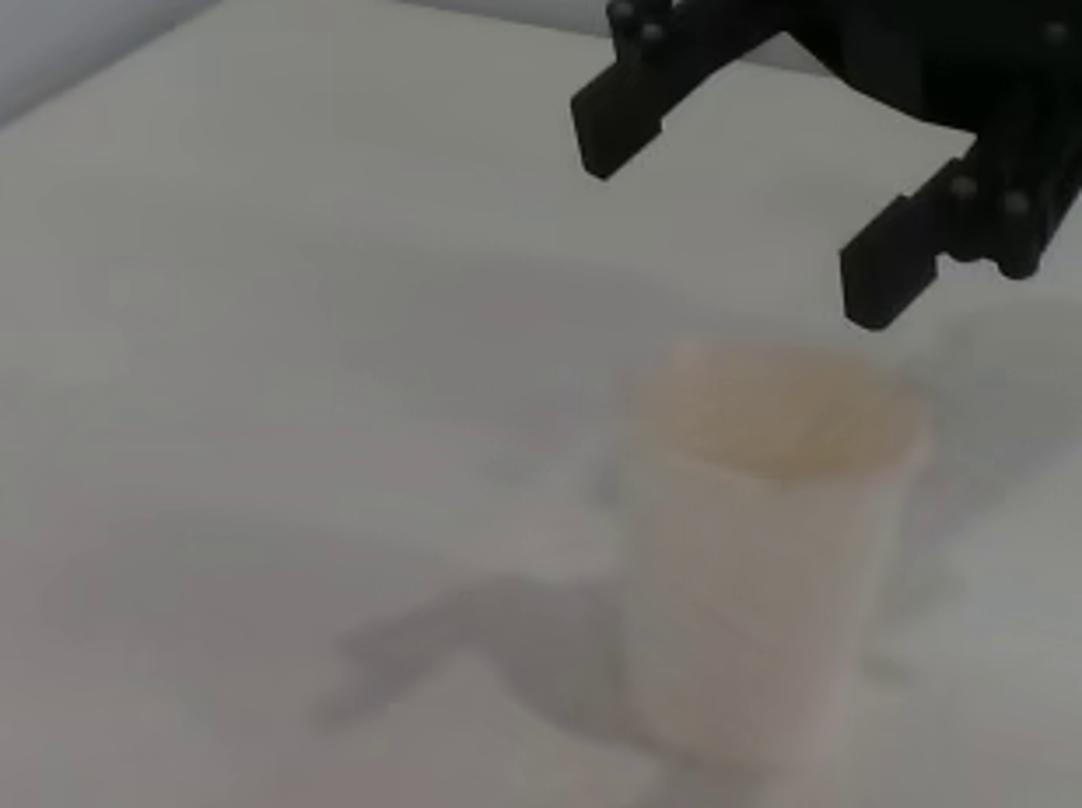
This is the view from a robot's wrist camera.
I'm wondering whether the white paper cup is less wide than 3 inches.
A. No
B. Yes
B. Yes
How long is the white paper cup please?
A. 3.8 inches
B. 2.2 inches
A. 3.8 inches
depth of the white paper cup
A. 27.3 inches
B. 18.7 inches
B. 18.7 inches
